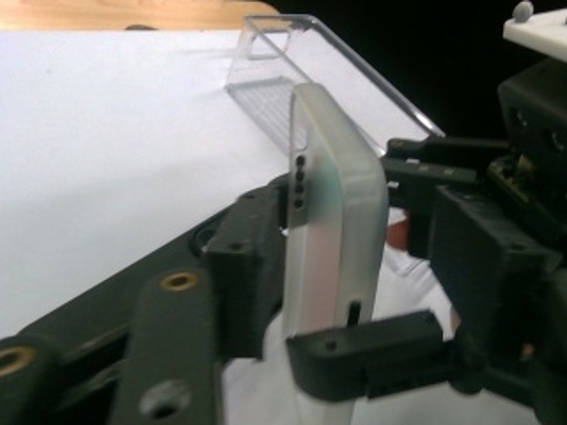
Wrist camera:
Estimate the real-world distance between the spot at 546,324 and the spot at 110,232. (Unit: inches) Round it. Tell me briefly.
Roughly 9 inches.
What's the camera's distance to the spot at 110,232 (inches)? Round it. Tell me briefly.
About 10 inches from the camera.
At what distance from the camera does the spot at 100,96 appear (inches)? Round it. Tell me briefly.
12 inches.
